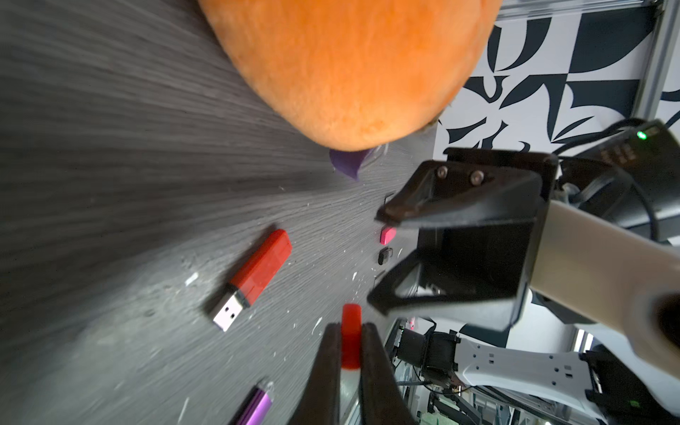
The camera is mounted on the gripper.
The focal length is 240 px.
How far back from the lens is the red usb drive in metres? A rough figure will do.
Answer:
Roughly 0.12 m.
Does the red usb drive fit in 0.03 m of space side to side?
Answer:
yes
